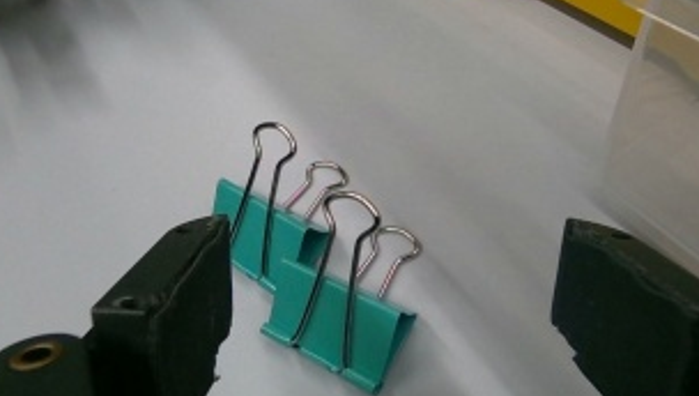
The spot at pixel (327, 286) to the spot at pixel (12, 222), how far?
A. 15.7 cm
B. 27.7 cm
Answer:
A
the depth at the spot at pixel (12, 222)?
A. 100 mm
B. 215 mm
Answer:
B
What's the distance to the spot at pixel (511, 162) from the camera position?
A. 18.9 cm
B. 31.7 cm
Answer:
A
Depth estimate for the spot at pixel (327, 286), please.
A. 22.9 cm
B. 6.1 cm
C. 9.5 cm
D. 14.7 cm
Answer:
D
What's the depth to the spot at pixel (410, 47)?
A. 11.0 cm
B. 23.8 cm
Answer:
B
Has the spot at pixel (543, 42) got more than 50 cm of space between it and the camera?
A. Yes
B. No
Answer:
B
